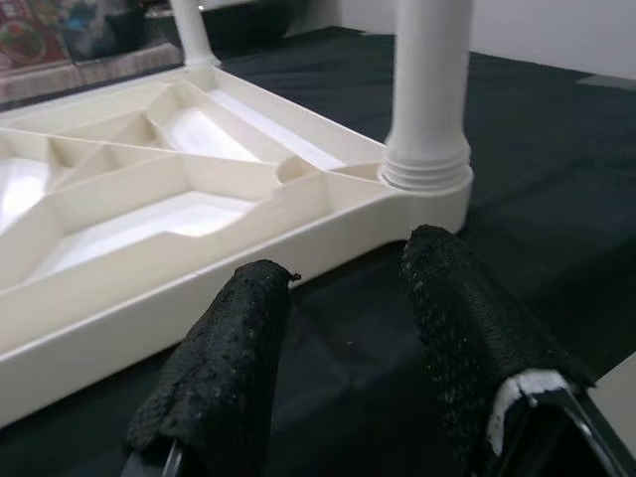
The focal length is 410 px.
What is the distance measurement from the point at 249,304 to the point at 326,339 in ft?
0.359

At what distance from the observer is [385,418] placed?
0.498 feet

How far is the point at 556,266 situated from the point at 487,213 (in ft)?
0.174

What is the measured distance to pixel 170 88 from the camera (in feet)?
1.445

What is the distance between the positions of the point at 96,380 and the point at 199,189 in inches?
6.00

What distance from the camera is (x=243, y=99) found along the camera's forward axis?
46.2cm

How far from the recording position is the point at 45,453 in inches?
5.94

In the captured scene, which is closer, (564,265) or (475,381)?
(475,381)

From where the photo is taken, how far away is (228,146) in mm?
350

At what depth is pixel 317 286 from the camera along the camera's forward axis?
200 mm

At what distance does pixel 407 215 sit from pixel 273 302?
5.70 inches

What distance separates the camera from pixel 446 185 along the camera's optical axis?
0.203 metres

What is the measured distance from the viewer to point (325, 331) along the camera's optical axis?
180mm

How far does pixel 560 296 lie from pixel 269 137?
0.704 ft

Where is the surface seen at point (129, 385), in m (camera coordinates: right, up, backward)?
(-0.079, -0.062, -0.169)

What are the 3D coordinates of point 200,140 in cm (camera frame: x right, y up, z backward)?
(-10.9, 8.7, -36.9)

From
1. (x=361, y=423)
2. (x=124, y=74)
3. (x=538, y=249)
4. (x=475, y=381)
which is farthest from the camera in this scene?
(x=124, y=74)

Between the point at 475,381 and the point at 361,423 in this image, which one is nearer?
the point at 475,381

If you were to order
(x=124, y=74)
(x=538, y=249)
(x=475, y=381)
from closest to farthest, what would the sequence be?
(x=475, y=381), (x=538, y=249), (x=124, y=74)

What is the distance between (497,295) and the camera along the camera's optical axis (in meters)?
0.070

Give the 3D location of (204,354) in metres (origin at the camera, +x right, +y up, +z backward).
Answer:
(-0.018, -0.018, -0.062)

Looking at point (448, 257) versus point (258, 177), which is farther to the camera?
point (258, 177)

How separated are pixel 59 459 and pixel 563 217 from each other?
0.869 ft
